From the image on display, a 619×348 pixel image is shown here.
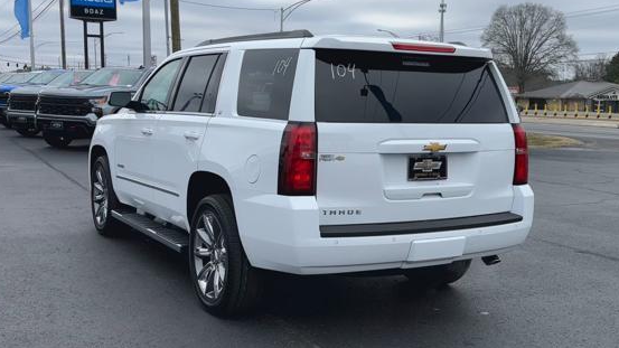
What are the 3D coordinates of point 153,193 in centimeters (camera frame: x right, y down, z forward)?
(-135, 17, 590)

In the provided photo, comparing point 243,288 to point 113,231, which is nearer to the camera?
point 243,288

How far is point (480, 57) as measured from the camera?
477 centimetres

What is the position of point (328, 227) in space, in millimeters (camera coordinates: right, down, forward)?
(115, 323, 4085)

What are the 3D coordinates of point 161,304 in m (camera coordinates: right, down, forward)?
(-1.12, 0.99, 5.13)

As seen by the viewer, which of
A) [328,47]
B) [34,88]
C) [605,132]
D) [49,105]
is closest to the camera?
[328,47]

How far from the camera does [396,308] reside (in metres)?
5.16

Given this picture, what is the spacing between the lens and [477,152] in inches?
181

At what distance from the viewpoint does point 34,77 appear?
949 inches

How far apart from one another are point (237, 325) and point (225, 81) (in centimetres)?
174

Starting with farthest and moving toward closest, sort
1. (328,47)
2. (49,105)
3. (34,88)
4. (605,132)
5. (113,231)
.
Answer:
1. (605,132)
2. (34,88)
3. (49,105)
4. (113,231)
5. (328,47)

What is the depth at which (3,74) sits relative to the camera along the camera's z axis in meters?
30.6

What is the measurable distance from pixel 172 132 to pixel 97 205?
8.38ft

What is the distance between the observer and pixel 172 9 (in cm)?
2273

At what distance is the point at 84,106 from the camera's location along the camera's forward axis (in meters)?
15.7

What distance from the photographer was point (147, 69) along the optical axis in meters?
17.0

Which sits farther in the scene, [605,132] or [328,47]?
[605,132]

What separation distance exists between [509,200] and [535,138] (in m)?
23.0

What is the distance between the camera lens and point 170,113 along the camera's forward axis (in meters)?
5.67

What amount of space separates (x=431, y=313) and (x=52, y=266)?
11.2ft

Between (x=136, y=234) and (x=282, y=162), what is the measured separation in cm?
401

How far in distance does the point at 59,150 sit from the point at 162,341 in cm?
1355

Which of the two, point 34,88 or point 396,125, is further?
point 34,88
